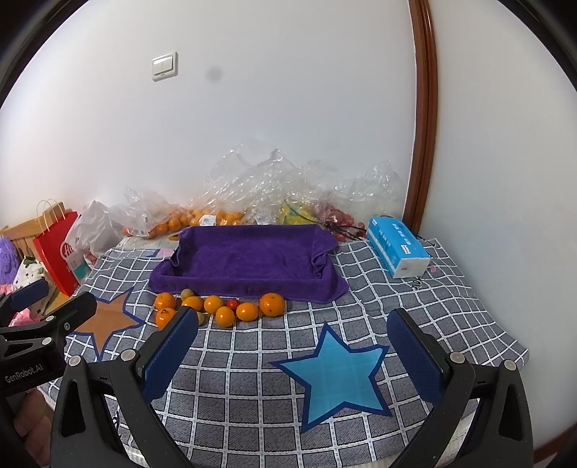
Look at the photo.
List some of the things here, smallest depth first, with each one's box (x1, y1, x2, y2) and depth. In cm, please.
1. orange fruit: [155, 308, 176, 330], 29.8 cm
2. orange fruit: [214, 306, 235, 327], 32.6 cm
3. orange fruit: [154, 292, 177, 311], 33.9 cm
4. orange fruit: [236, 302, 259, 321], 33.9 cm
5. orange fruit: [204, 295, 224, 315], 34.6 cm
6. orange fruit: [259, 293, 286, 317], 34.7 cm
7. orange fruit: [182, 296, 204, 311], 34.9 cm
8. blue tissue box: [367, 217, 430, 278], 39.6 cm
9. clear plastic bag: [107, 188, 183, 237], 46.3 cm
10. purple towel: [149, 224, 348, 303], 47.3 cm
11. orange fruit: [155, 223, 169, 235], 57.7 cm
12. orange fruit: [168, 217, 181, 232], 59.3 cm

